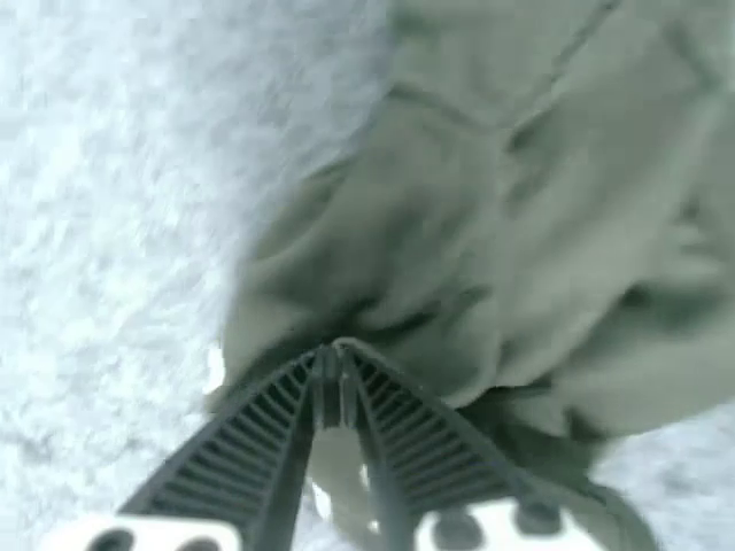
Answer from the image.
- Find the distance between point <650, 222> and point <625, 319>. (Unit: mm)
= 32
- Find the distance between point <438, 282> and point <242, 142>. (Unit: mm)
= 85
- Find the distance between point <31, 134> and point <82, 198>. (Unit: mm)
= 28
- So how far away from us is point <31, 134> in this picture in mm?
= 189
- How much distance separates the camera from point <438, 282> in mm?
= 169
